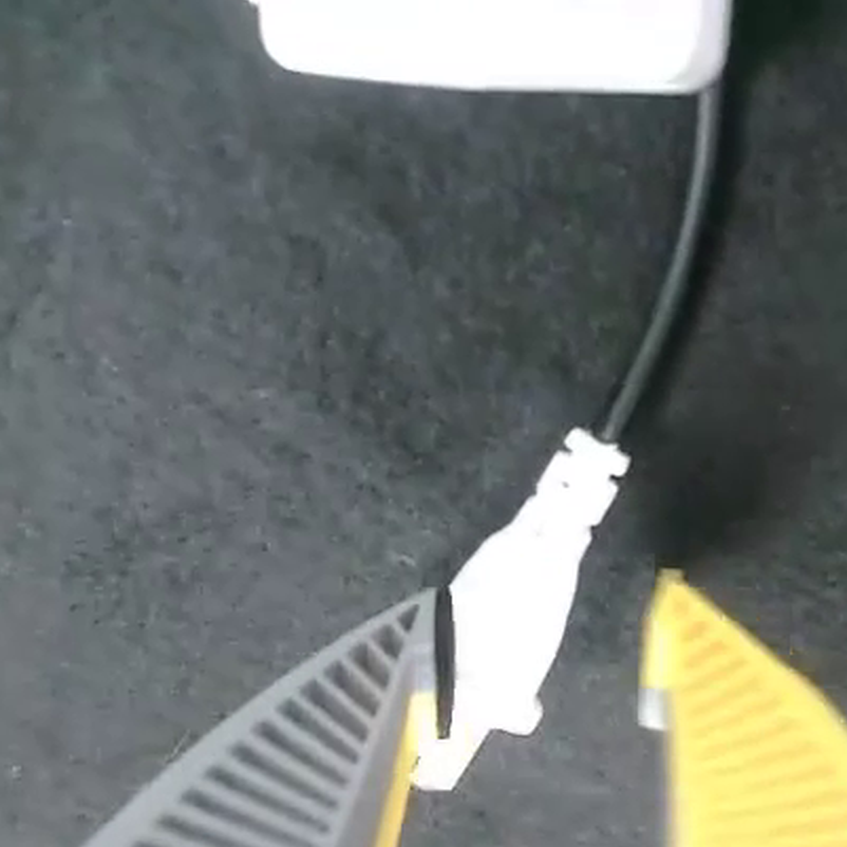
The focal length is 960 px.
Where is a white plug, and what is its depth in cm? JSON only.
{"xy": [503, 615], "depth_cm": 13.2}
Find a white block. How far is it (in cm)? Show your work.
Pixel: (491, 34)
Endpoints: (262, 36), (727, 36)
Size in the image = 727 − 262 = 465 px
Actual size ≈ 5.3 cm
Distance = focal length × actual size ÷ size in the image = 960 × 5.3 ÷ 465 = 10.9 cm
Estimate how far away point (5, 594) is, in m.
0.172
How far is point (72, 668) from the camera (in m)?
0.173
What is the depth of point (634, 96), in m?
0.124
